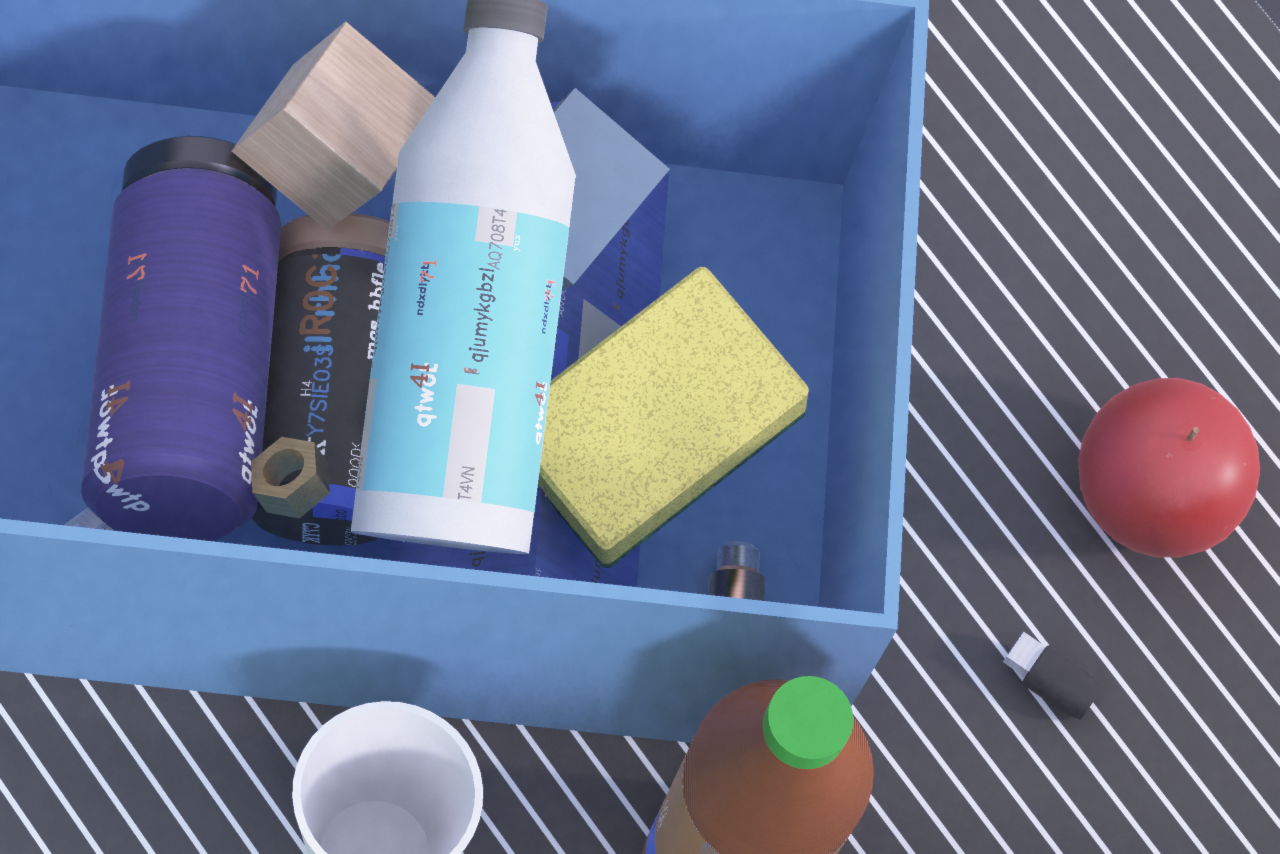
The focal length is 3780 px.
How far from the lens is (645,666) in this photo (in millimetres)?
1442

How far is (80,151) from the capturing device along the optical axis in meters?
1.589

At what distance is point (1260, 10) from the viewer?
1684 mm

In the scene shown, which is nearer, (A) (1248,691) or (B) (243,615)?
(B) (243,615)

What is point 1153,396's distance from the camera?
1.543 meters

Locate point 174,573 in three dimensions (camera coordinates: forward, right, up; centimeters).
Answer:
(138.0, -17.0, -5.3)

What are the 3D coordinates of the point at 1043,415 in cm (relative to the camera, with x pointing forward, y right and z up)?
(160.2, 17.1, 0.5)

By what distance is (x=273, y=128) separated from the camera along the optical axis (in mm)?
1439

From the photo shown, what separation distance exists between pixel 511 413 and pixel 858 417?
18.8cm

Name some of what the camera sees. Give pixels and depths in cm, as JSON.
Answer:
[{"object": "cube", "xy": [335, 126], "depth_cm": 143.5}, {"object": "plug", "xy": [1053, 676], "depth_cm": 154.3}]

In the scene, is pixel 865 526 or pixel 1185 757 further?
pixel 1185 757

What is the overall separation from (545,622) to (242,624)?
119 millimetres

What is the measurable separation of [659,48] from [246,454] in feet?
0.817

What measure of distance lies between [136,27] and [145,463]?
0.228 meters

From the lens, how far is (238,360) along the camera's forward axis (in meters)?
1.424

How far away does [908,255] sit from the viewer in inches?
56.40

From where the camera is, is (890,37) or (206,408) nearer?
(206,408)

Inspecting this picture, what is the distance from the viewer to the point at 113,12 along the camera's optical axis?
152.5cm
